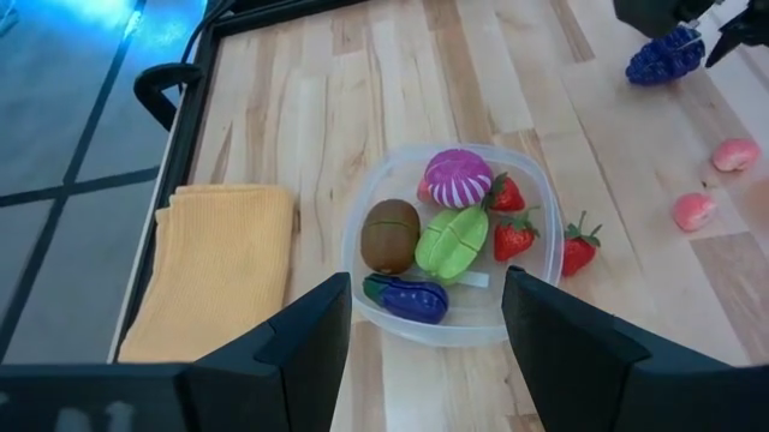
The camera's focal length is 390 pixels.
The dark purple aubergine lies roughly 0.200 m from the fingertips.
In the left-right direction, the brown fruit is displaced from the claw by 0.009 m left.
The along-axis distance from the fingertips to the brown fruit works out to 0.198 m.
